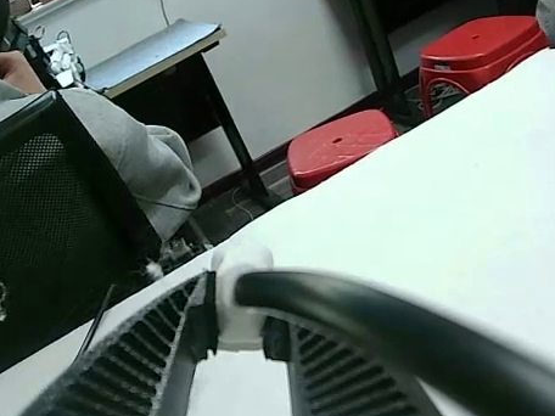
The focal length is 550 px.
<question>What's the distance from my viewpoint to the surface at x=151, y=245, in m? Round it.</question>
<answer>0.65 meters</answer>
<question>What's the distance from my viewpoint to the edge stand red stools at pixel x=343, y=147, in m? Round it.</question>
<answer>1.11 meters</answer>
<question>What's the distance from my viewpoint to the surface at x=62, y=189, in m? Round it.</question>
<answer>0.57 meters</answer>
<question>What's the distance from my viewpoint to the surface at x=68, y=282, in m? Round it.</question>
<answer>0.61 meters</answer>
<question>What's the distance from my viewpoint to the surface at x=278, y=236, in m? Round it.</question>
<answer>0.47 meters</answer>
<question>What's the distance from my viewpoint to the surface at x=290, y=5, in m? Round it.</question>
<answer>1.66 meters</answer>
